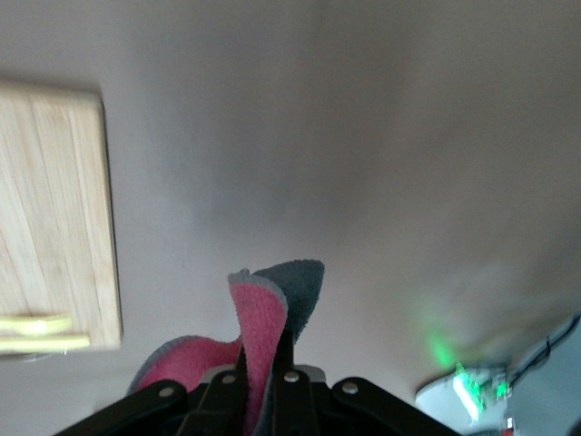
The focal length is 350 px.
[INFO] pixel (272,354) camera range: 129 mm
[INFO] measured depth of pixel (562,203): 447 mm
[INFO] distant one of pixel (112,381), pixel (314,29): pixel (112,381)
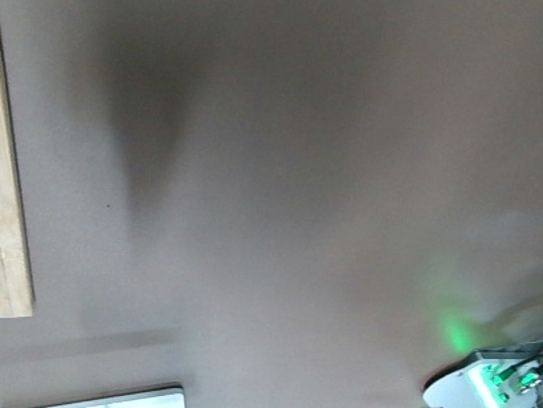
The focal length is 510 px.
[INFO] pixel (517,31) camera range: 406 mm
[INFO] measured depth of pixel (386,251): 580 mm
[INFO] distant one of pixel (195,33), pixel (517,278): pixel (517,278)
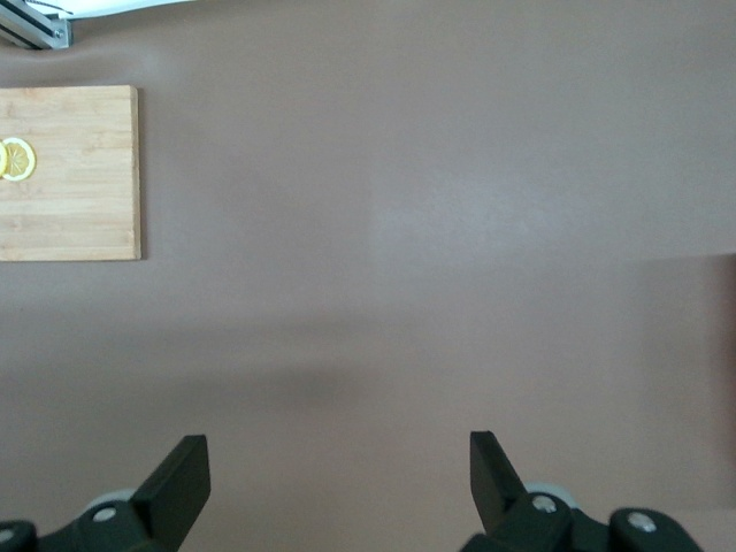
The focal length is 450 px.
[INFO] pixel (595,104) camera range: 575 mm
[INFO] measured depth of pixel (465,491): 600 mm
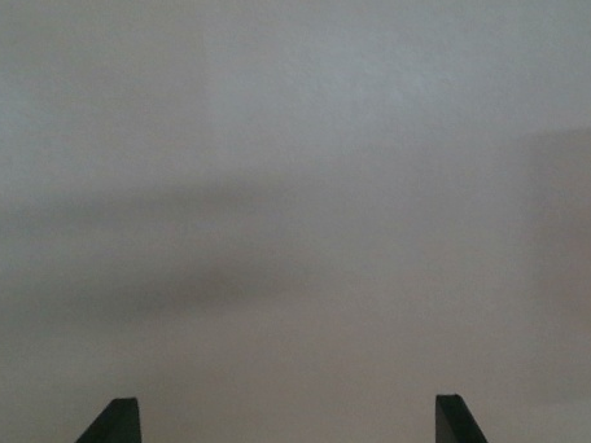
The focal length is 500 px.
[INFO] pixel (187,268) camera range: 563 mm
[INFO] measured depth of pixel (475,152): 546 mm
